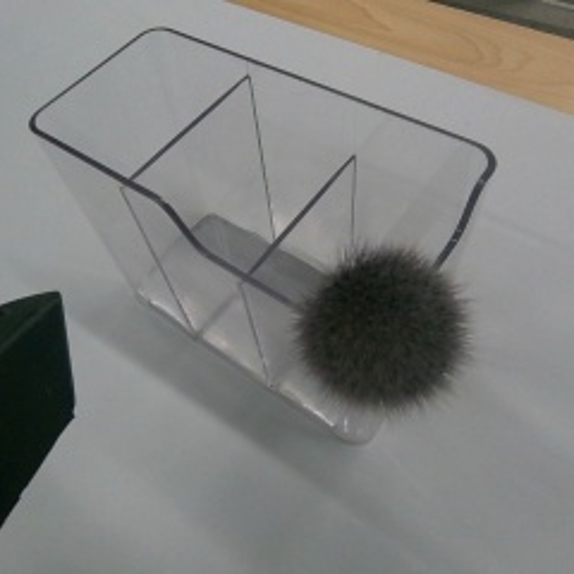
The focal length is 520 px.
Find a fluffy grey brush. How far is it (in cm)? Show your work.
Position in the image: (381, 331)
Endpoints: (325, 282), (448, 382)
Size in the image = sqrt((448 - 325)^2 + (382 - 282)^2) = 159 px
Physical size: about 2.4 cm
Distance = focal length * physical size / size in the image = 520 * 2.4 / 159 = 7.8 cm
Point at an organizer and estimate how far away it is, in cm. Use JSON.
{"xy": [237, 173], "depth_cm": 19.9}
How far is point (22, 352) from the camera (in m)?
0.076
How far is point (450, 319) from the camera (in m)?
0.079
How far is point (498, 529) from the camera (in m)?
0.177
